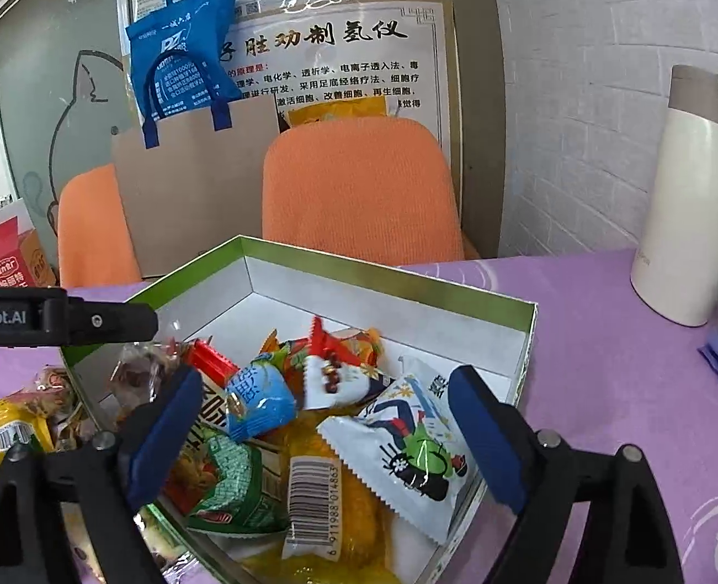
As for the point at [473, 482] and the green-rimmed white box at [394, 289], the farther away is the green-rimmed white box at [394, 289].
The actual distance between the green-rimmed white box at [394, 289] and the barcode at [333, 516] is close to 15.8 cm.
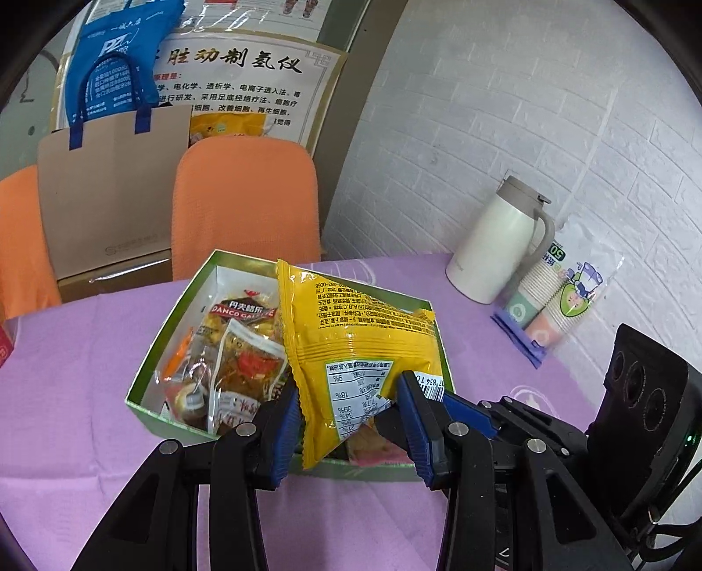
As for the white thermos jug at [500, 246] and the yellow snack bag at [351, 334], the farther away is the white thermos jug.
The actual distance between the yellow snack bag at [351, 334] and the open green box at [152, 365] is close to 17.7 cm.
